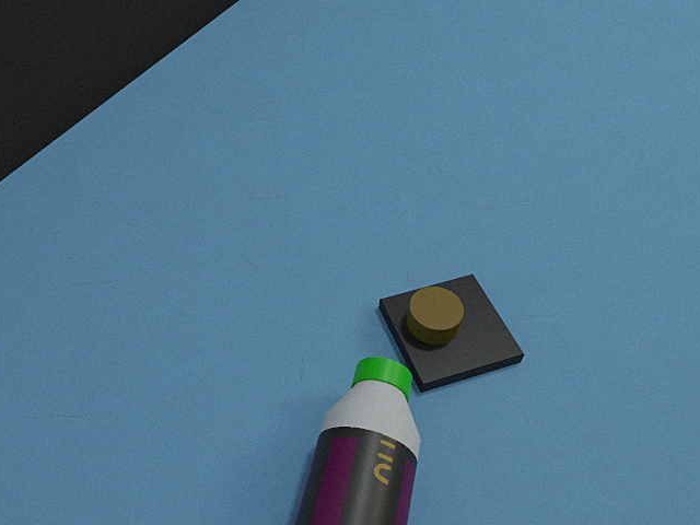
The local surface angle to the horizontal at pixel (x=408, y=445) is 50°.
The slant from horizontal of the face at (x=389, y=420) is 19°.
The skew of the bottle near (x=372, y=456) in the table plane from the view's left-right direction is 77°.
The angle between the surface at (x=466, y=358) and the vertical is 90°.
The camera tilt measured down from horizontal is 50°.
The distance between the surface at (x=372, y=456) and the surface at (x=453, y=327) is 4 inches.
